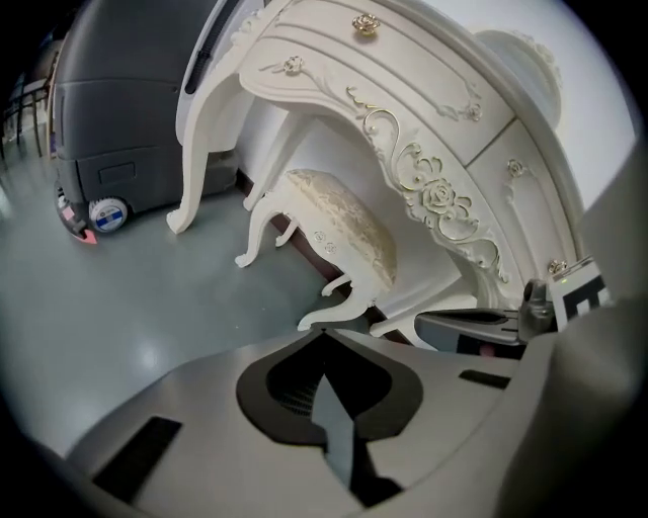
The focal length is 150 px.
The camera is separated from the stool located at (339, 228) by 30.6 centimetres.
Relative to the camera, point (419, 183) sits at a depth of 14.9 centimetres.
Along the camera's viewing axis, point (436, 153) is 12.8 centimetres out.
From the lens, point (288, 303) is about 58.8 centimetres away.
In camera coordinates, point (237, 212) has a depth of 68.2 centimetres.
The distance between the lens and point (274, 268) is 64.7 centimetres.
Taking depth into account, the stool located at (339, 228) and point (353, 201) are 13.9 centimetres apart.
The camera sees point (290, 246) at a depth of 78.1 centimetres.
